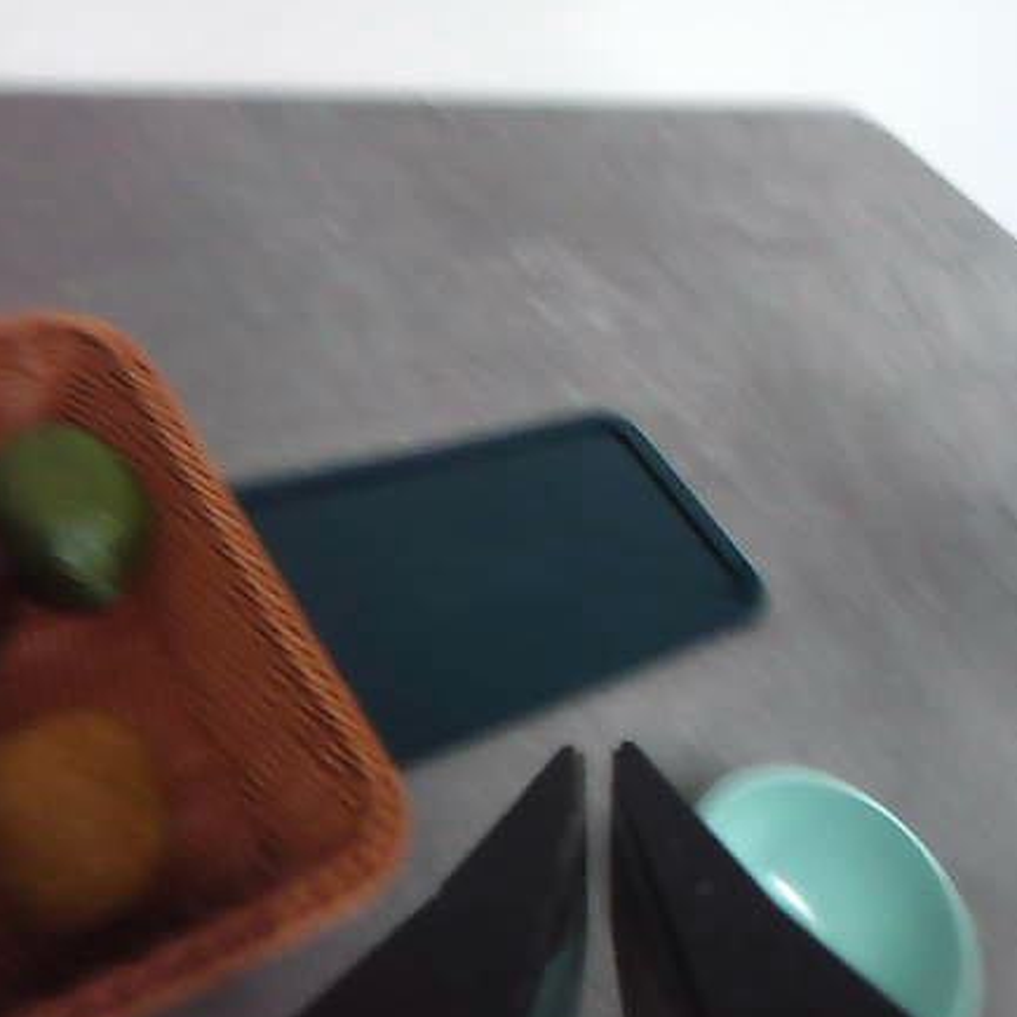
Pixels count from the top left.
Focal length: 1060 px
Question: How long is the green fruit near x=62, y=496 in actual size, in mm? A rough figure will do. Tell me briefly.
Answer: Approximately 72mm.

